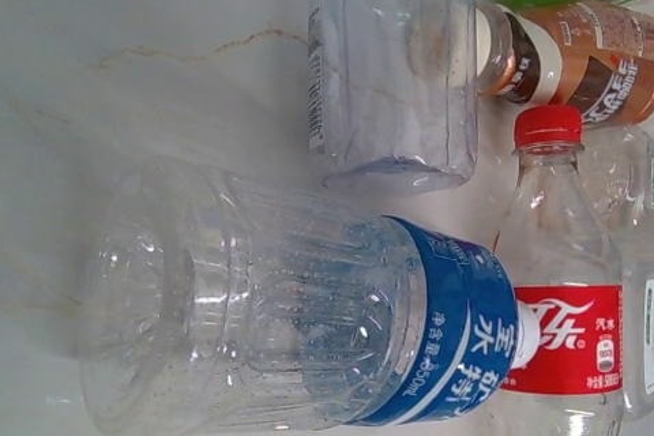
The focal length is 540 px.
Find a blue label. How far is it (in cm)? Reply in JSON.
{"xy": [465, 326], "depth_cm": 15.4}
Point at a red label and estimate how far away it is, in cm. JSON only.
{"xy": [563, 352], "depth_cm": 22.0}
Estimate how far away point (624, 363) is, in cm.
26.2
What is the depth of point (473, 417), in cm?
26.0
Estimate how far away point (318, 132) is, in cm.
18.2
